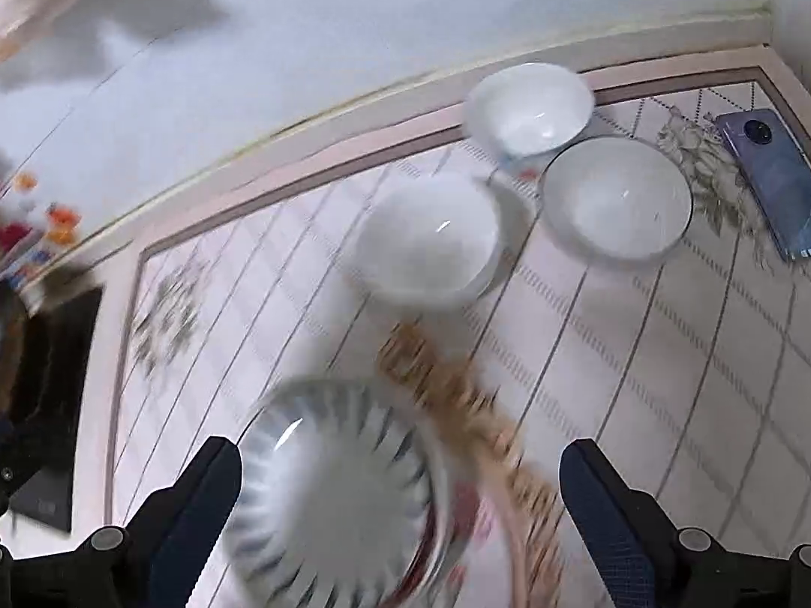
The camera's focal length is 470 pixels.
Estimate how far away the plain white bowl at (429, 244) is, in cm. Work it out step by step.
True span ≈ 11.3 cm
Edges: (428, 178), (428, 309)
Apparent span = 309 - 178 = 131 px
Depth = focal length × true span / apparent span = 470 × 11.3 / 131 = 40.5 cm
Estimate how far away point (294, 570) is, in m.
0.32
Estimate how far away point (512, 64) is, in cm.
41.1
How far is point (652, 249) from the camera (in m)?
0.32
